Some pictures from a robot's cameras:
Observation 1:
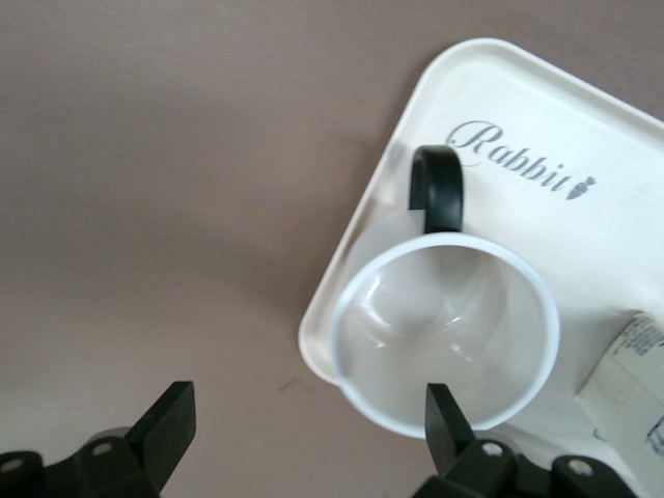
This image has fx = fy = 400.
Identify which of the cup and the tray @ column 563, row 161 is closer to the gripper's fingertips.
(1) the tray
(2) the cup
2
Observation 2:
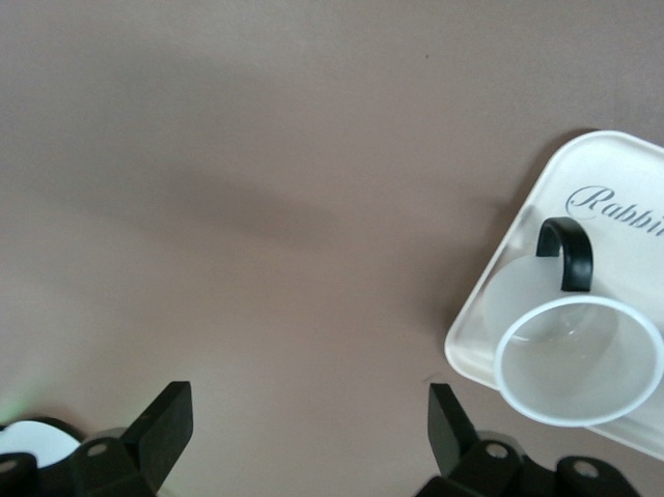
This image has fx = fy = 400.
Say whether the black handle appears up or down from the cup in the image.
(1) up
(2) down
1
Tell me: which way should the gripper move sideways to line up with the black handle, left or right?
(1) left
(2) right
2
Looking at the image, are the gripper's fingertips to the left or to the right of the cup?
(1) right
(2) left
2
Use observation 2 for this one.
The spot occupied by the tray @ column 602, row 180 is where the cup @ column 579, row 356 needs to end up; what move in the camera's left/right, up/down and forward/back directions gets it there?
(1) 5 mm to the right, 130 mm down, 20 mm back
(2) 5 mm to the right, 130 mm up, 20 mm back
2
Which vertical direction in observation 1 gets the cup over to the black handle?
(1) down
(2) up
2
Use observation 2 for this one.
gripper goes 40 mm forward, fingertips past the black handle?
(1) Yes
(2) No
2
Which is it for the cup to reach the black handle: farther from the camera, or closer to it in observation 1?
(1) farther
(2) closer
2
